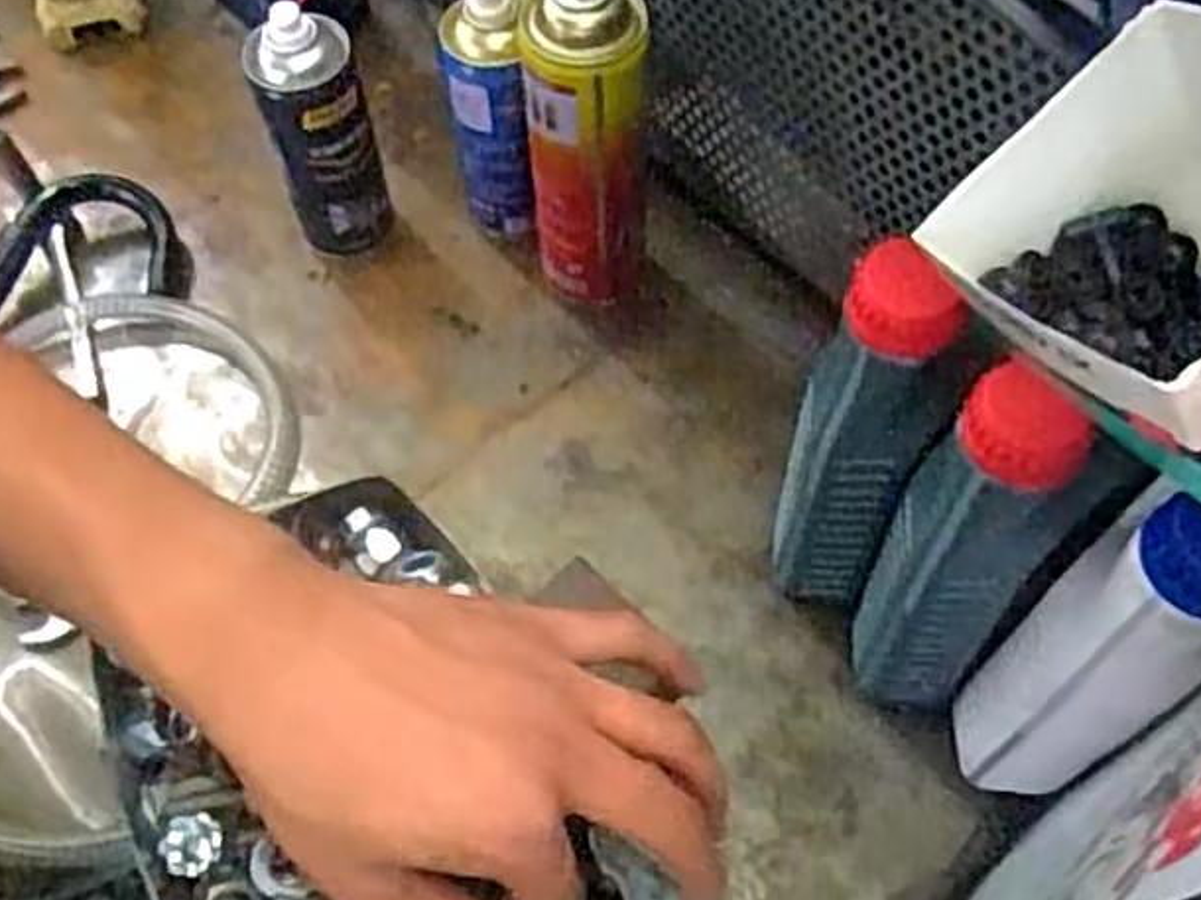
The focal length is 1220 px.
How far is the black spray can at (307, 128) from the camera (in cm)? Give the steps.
Edge pixels: (282, 0), (351, 255)
Physical size ≈ 16.7 cm
Apparent size = √((351 − 282)² + (255 − 0)²) = 264 px
Depth = focal length × physical size / apparent size = 1220 × 16.7 / 264 = 77.2 cm
